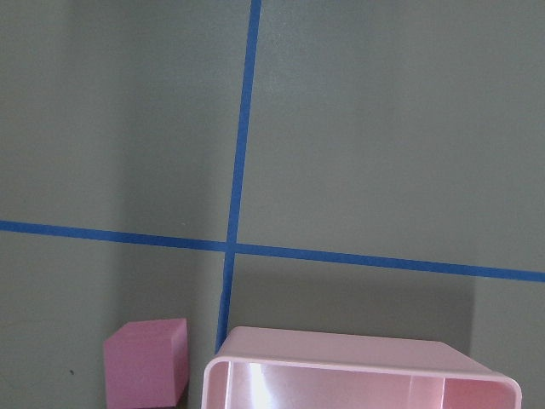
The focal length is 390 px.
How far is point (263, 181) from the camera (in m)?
0.401
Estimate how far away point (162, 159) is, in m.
0.399
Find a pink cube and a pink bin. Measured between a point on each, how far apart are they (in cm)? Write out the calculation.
Pink cube: at (146, 365), depth ≈ 34.0 cm
Pink bin: at (290, 383), depth ≈ 40.4 cm
Gap across the image ≈ 13.5 cm
Depth gap = 40.4 − 34.0 = 6.4 cm
Straight-line distance = √(gap across the image² + depth gap²) = √(13.5² + 6.4²) = 14.9 cm
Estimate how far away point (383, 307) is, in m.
0.406
